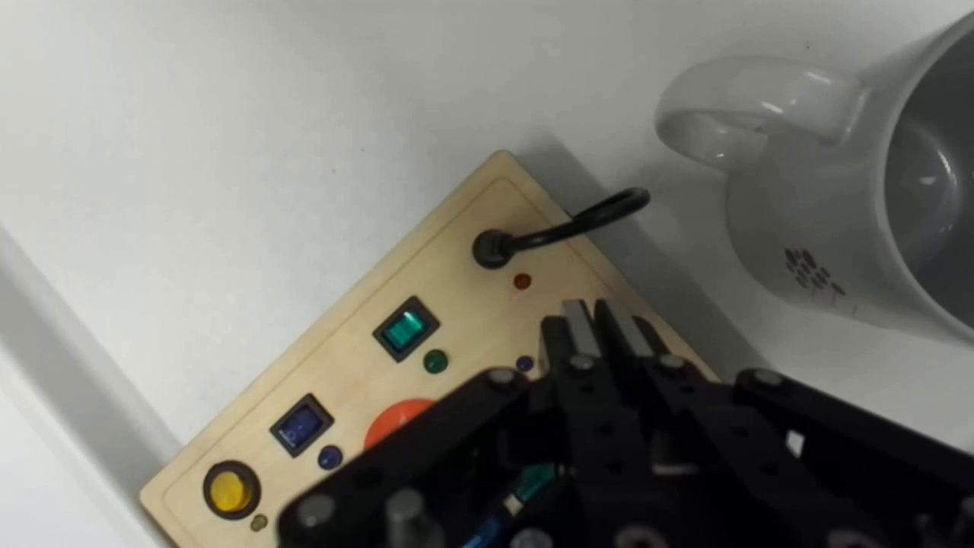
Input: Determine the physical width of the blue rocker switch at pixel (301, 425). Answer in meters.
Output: 0.014 meters
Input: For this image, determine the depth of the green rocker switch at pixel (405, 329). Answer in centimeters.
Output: 19.8 centimeters
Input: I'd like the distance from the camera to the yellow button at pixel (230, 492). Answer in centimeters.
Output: 21.1 centimeters
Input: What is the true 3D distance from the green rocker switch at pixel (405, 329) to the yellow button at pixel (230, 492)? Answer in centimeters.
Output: 9.4 centimeters
